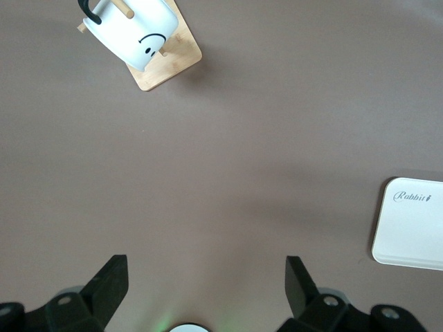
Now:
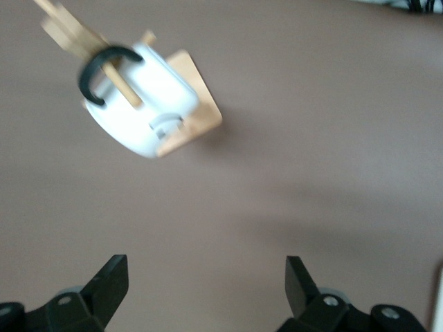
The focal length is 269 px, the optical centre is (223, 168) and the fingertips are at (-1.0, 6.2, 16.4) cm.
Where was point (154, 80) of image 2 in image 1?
[141, 2]
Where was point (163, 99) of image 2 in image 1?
[148, 16]
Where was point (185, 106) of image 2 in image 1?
[167, 25]
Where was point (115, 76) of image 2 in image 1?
out of view
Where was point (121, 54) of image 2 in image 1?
out of view
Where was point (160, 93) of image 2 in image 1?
[146, 10]
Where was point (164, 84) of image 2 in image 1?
[149, 3]
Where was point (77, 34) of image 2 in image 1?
out of view
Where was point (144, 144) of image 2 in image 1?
[134, 56]
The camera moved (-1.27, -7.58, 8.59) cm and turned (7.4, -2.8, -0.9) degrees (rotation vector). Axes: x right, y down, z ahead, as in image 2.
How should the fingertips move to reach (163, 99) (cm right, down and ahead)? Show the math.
In image 1: (148, 16)
Lens distortion: small
Corrected for the turn = (148, 16) rotated by (-7.4, 2.8, 0.9) degrees = (168, 59)
Parallax in y = 59 - 99 = -40 px
Pixels from centre = 59 - 168 = -109 px
Depth = (focal length * move down - pixels from centre * move ahead) / parallax = (269 * (-7.58) - (-109) * 8.59) / (-40) = (-2039.02 - (-936.31)) / (-40) = -1102.71 / (-40) = 27.6 cm
Right of the camera = (x - centre x) * depth / focal length = (163 - 223) * 27.6 / 269 = -6.2 cm
Down from the camera = (y - centre y) * depth / focal length = (99 - 168) * 27.6 / 269 = -7.1 cm
Offset = (right, down, depth) - fingertips = (-6.2, -7.1, 27.6) - (-1.0, 6.2, 16.4) = (-5.2, -13.3, 11.2) cm
Between the fingers? no
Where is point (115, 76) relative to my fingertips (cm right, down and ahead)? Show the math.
In image 1: out of view, so can't triangulate
Estimated depth ~ 22.9 cm
Right of the camera = (x - centre x) * depth / focal length = (115 - 223) * 22.9 / 269 = -9.2 cm
Down from the camera = (y - centre y) * depth / focal length = (76 - 168) * 22.9 / 269 = -7.8 cm
Offset = (right, down, depth) - fingertips = (-9.2, -7.8, 22.9) - (-1.0, 6.2, 16.4) = (-8.2, -14.0, 6.5) cm
Between the fingers? no
